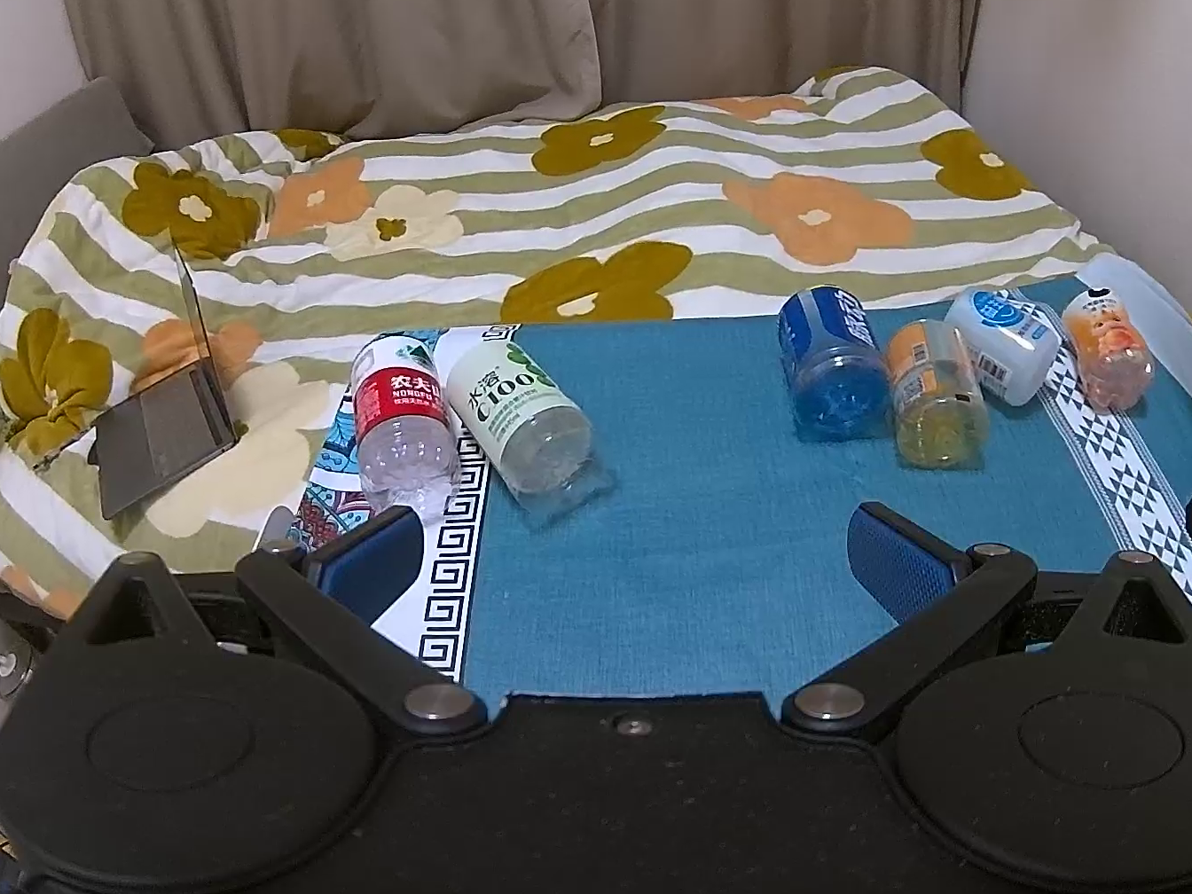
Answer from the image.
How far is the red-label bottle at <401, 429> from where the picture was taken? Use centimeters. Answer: Roughly 37.0 centimeters from the viewpoint.
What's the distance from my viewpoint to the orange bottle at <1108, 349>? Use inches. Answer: Approximately 14.7 inches.
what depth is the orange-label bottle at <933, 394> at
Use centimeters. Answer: About 35.5 centimeters from the camera.
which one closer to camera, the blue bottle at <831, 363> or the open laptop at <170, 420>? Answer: The blue bottle is closest.
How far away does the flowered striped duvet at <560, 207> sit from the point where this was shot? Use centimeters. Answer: Looks like 106.6 centimeters.
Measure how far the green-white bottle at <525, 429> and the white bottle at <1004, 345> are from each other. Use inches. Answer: About 12.2 inches.
